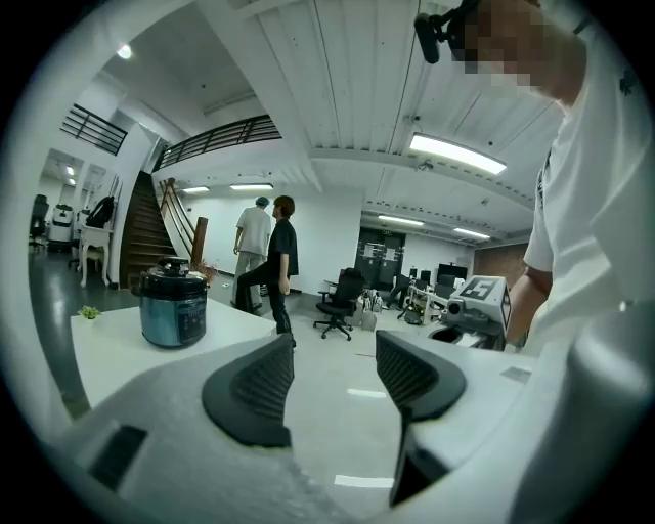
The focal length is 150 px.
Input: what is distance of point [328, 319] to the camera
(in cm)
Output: about 292.8 cm
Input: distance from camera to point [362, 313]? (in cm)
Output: about 293.7 cm
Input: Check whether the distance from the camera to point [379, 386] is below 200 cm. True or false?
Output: true
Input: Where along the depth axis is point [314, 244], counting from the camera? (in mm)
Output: about 3481 mm
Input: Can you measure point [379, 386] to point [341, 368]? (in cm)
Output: about 45.0 cm
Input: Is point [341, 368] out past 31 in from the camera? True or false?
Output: true
